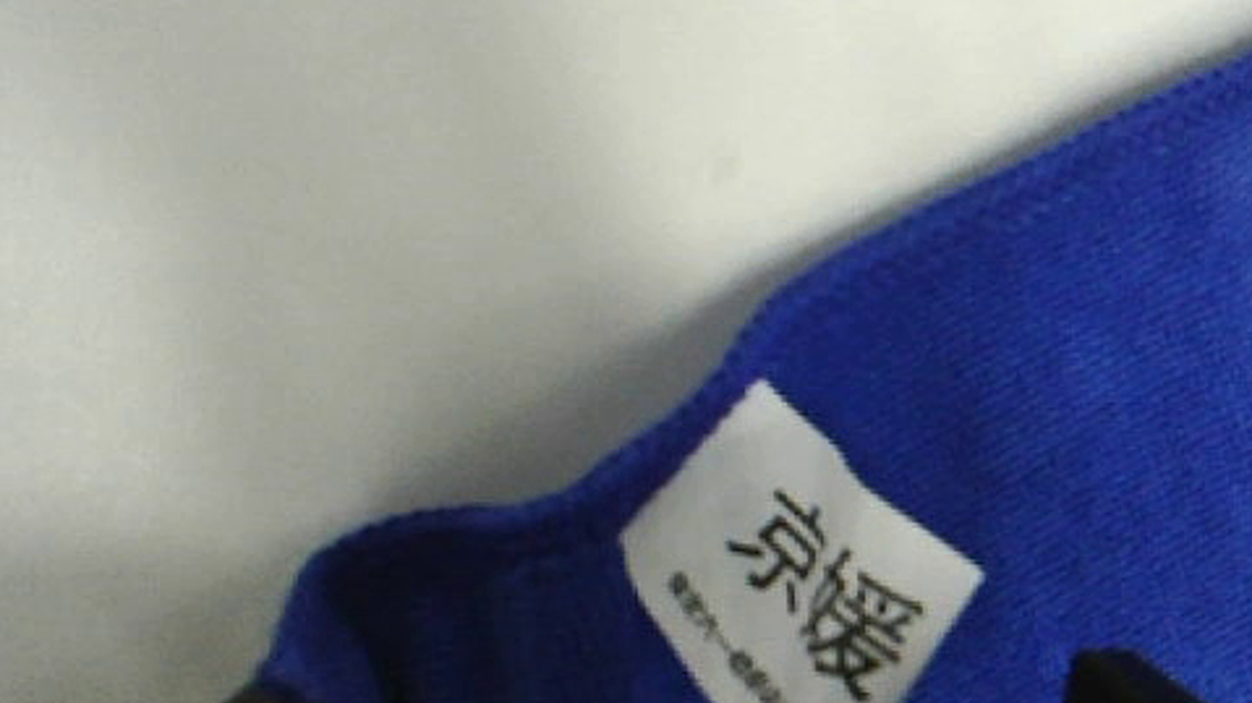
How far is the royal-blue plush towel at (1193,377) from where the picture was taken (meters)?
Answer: 0.142 meters or so.
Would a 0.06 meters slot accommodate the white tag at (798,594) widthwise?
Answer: yes
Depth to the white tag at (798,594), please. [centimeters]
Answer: It's about 12.9 centimeters away.
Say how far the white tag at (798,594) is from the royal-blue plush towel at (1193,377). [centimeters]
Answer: The distance is about 5.1 centimeters.
